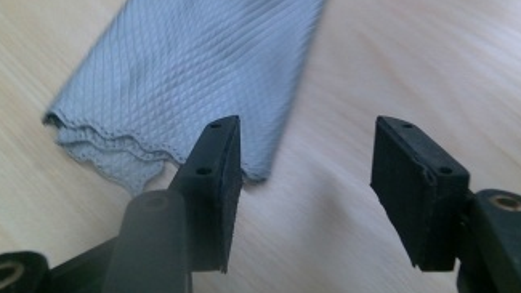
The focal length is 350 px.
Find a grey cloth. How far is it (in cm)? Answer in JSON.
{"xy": [193, 61], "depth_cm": 13.9}
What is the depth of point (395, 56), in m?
0.155
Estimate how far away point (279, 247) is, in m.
0.118
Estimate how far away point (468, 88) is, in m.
0.153
